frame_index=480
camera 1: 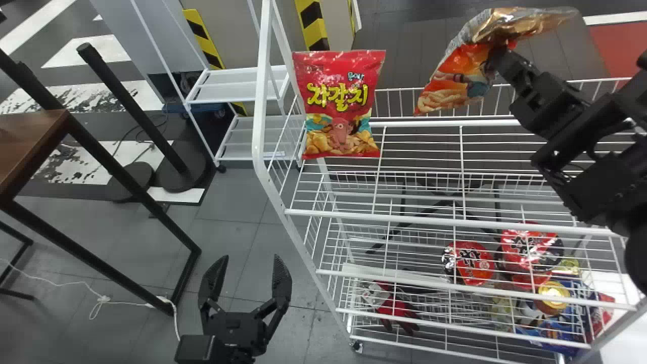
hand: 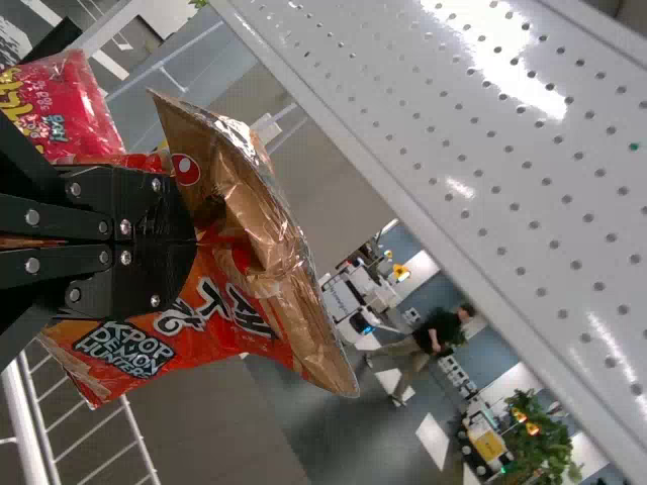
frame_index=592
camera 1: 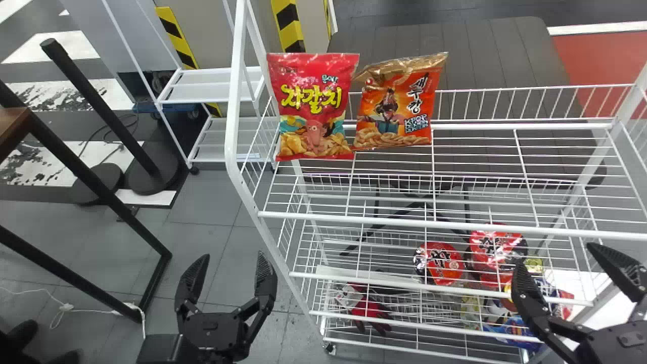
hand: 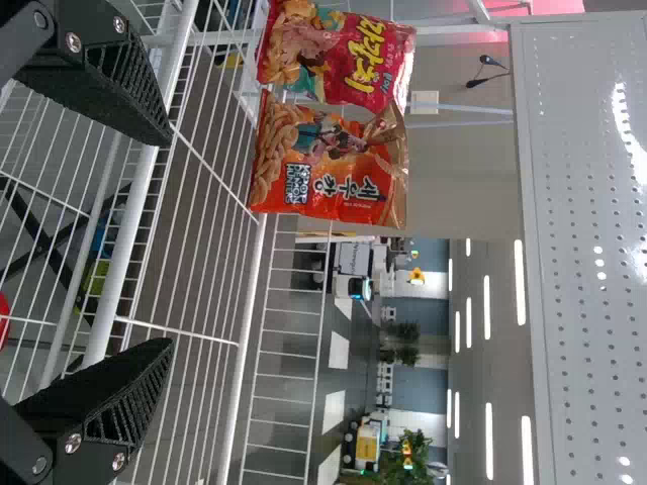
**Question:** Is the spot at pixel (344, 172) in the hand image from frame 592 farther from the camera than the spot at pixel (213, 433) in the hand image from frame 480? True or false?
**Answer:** False

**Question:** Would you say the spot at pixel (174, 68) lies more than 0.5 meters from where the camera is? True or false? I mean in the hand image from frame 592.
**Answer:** False

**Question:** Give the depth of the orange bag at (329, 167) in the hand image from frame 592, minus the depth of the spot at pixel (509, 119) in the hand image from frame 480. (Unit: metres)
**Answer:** 0.232 meters

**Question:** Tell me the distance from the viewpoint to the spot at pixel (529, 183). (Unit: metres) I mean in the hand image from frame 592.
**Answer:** About 0.508 meters

